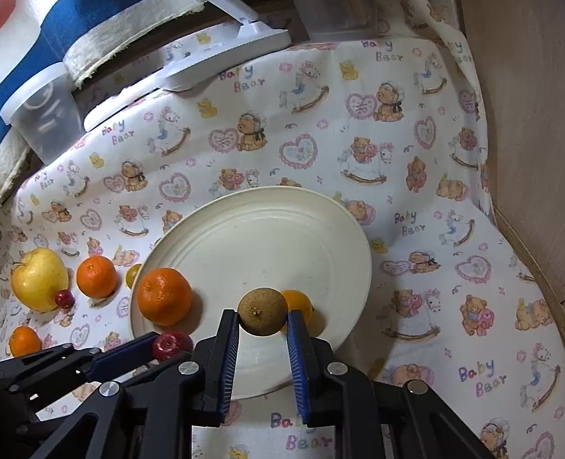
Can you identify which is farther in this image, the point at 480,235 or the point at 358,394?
the point at 480,235

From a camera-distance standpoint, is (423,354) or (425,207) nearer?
(423,354)

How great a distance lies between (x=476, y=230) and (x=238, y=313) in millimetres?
235

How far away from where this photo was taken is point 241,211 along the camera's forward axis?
26.1cm

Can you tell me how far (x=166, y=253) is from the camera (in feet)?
0.790

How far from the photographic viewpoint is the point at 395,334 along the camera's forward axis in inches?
6.45

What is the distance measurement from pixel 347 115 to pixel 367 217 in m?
0.097

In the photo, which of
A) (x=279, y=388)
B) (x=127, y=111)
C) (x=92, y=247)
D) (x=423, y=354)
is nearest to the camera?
(x=279, y=388)

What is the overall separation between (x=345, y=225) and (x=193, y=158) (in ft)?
0.517

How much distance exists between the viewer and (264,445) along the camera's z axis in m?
0.120

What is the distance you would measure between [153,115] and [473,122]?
31.3 centimetres

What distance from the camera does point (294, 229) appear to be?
234 mm

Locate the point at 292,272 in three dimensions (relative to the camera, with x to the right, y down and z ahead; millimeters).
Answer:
(8, 34, 207)

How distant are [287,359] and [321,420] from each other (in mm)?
97

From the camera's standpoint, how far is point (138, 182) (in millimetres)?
254

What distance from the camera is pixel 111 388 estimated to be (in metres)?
0.058

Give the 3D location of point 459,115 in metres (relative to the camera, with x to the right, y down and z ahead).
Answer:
(0.188, -0.123, 0.217)

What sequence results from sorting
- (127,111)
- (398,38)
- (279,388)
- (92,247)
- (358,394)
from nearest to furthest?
(358,394)
(279,388)
(398,38)
(127,111)
(92,247)

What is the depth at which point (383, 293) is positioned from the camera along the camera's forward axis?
19.1 centimetres

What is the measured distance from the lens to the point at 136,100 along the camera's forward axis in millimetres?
245

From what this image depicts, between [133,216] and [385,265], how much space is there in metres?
0.277

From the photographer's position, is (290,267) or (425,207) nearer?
(290,267)

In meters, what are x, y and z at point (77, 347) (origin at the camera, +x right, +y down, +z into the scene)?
(-0.216, 0.122, 0.198)
